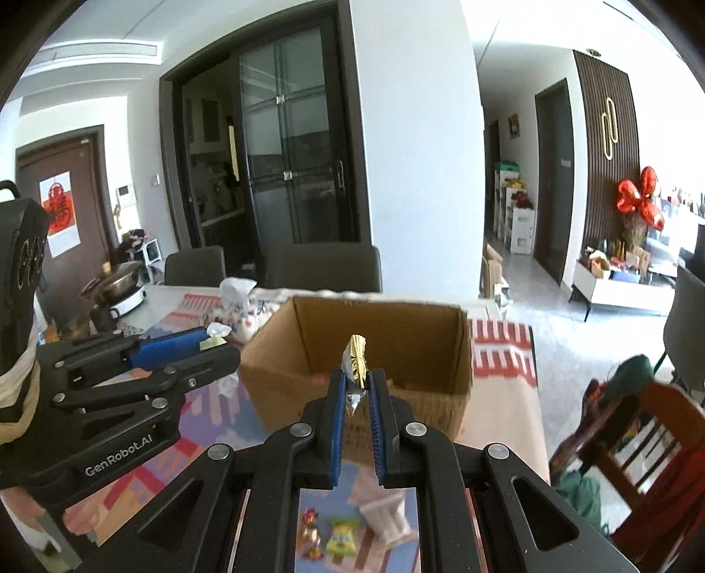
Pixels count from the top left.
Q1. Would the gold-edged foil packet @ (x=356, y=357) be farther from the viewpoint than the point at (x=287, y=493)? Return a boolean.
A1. True

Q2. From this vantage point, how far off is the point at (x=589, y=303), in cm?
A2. 156.0 centimeters

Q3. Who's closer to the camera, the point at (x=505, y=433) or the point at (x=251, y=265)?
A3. The point at (x=505, y=433)

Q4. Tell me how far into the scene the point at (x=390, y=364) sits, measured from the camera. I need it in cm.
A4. 38.1 centimeters

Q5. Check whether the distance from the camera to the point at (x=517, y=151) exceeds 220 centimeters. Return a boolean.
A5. True

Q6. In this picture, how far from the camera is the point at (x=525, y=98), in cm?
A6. 226.1 centimeters

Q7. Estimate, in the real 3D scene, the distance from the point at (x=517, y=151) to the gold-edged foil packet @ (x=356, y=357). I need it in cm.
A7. 434.6 centimeters

